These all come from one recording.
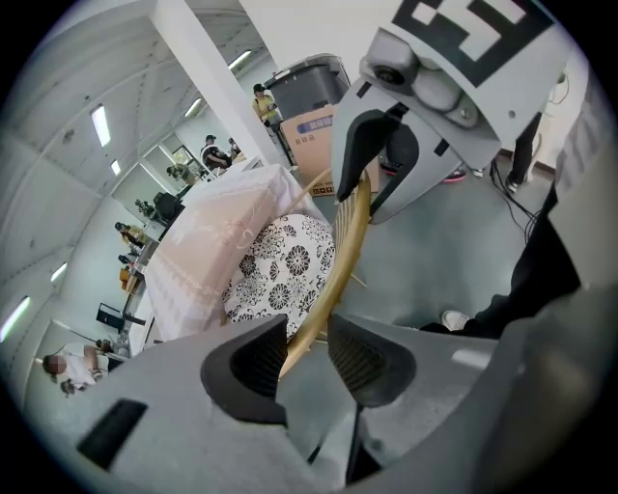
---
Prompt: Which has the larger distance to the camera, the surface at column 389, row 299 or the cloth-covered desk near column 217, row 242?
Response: I think the surface at column 389, row 299.

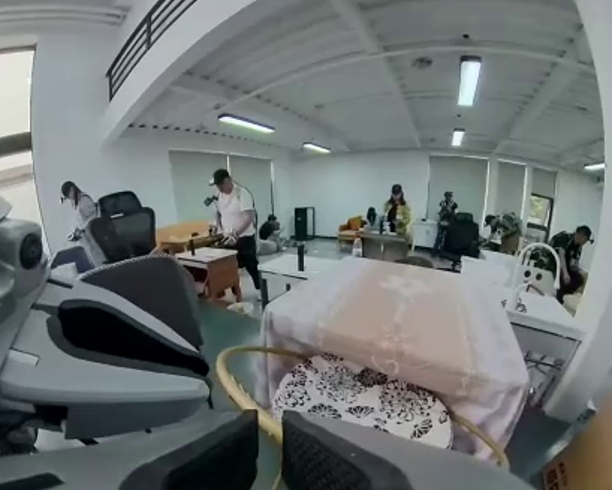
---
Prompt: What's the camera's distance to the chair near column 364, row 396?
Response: Approximately 479 millimetres.

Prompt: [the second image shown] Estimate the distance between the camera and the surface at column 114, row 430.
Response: It's roughly 50 millimetres from the lens.

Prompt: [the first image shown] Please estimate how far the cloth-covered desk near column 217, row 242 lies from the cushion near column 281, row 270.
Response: 203 millimetres

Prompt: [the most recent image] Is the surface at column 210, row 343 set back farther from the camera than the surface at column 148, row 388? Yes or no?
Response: yes

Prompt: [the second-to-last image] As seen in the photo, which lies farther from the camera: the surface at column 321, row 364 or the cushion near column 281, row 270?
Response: That's the surface at column 321, row 364.

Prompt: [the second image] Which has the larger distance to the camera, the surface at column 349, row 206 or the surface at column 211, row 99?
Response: The surface at column 349, row 206 is deeper.

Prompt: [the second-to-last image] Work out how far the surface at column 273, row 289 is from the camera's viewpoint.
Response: About 422 millimetres from the camera.

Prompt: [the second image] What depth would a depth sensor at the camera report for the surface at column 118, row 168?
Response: It's roughly 3052 millimetres from the lens.

